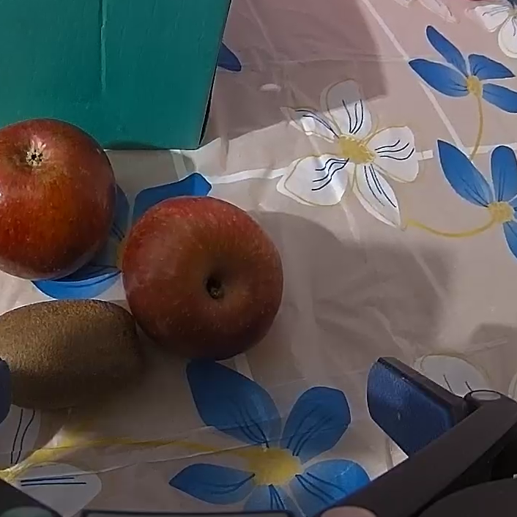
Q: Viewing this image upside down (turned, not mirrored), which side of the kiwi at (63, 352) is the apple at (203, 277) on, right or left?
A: left
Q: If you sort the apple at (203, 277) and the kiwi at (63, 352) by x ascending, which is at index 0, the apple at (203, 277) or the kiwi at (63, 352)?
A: the kiwi
